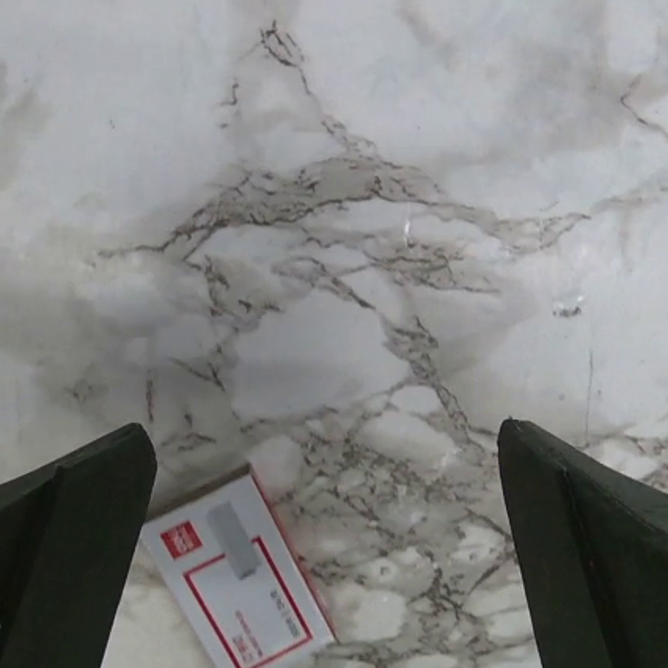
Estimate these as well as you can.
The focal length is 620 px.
<question>How should I move, left or right, to get my gripper in line with the small box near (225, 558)?</question>
<answer>Left.</answer>
